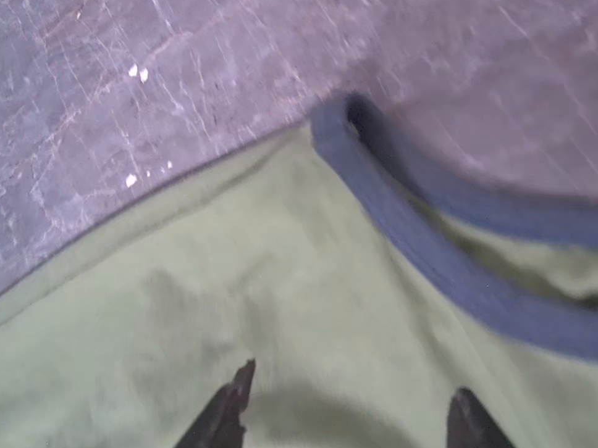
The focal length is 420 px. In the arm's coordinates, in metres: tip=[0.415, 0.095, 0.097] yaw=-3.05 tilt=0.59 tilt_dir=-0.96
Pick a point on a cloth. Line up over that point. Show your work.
Cloth: pixel (162, 377)
Where the gripper would land: (404, 305)
Gap right in the image ≈ -0.123 m
Gap up in the image ≈ -0.044 m
Image right, in the arm's axes = (cos(yaw), sin(yaw)) = (cos(-3.05), sin(-3.05)) = (-0.996, -0.091)
Image up, in the arm's axes = (-sin(yaw), cos(yaw)) = (0.091, -0.996)
Move = gap right * image right + gap up * image up = -0.123 * (-0.996, -0.091) + (-0.044) * (0.091, -0.996) = (0.119, 0.055) m
New position = tip + move = (0.415, 0.095) + (0.119, 0.055) = (0.534, 0.150) m
Distance to move = sqrt(0.119^2 + 0.055^2) = 0.131 m
Already lined up (within 0.02 m)? 0.131 >= 0.02, so no
